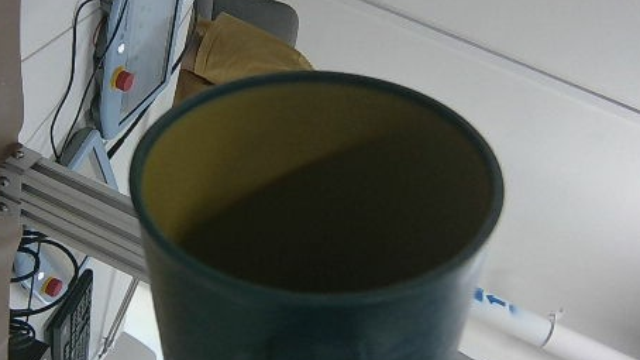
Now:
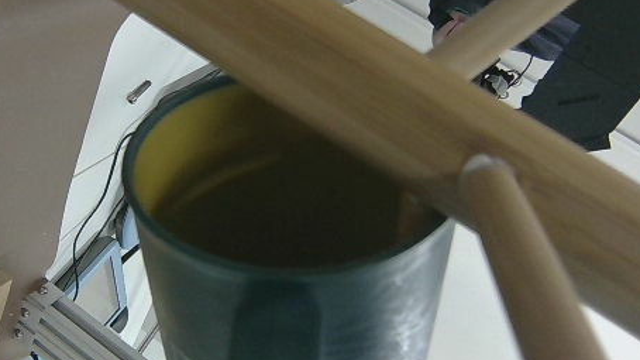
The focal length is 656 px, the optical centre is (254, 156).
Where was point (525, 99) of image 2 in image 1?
out of view
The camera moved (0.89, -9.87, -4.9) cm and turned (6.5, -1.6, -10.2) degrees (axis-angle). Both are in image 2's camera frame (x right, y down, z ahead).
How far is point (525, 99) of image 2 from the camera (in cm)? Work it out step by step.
Match in image 1: out of view, so can't triangulate
Depth ≈ 94.0 cm
